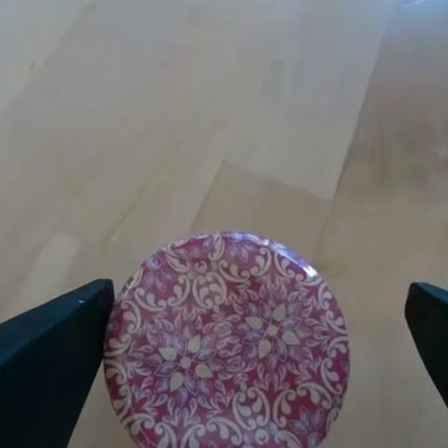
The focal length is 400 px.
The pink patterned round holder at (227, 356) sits 1.8 cm from the gripper's fingertips.
